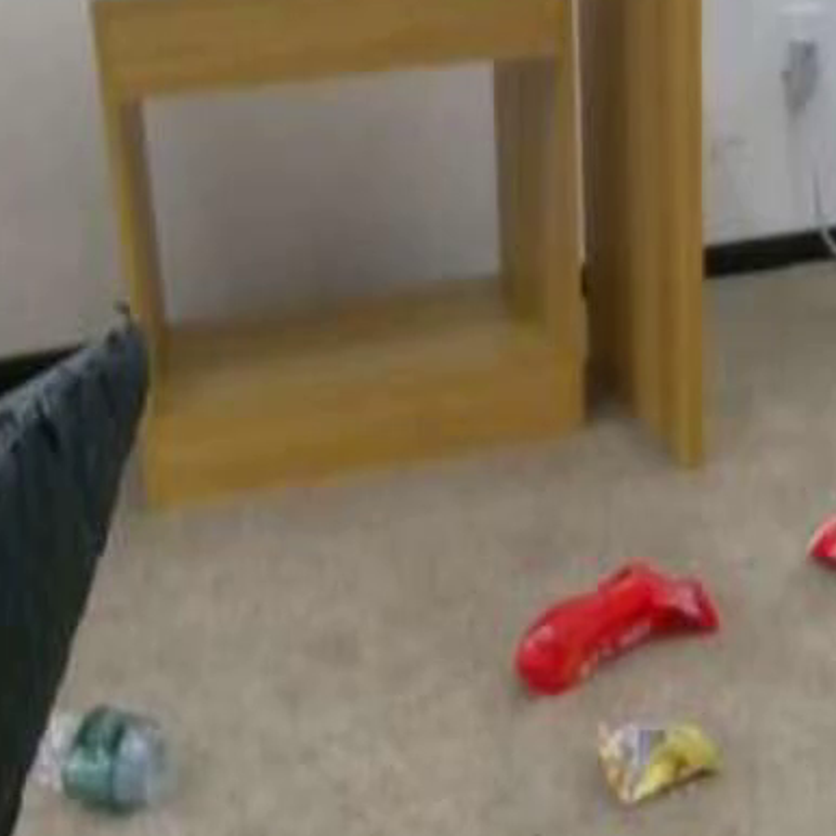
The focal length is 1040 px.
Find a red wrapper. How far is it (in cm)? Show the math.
Location: (635, 607)
Edges: (517, 659), (700, 586)
Size in the image = sqrt((700 - 517)**2 + (659 - 586)**2) = 197 px
Physical size ~ 19.8 cm
Distance from the camera = focal length * physical size / size in the image = 1040 * 19.8 / 197 = 104.5 cm
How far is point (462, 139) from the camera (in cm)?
181.1
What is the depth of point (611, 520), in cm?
121.7
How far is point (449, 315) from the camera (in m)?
1.61
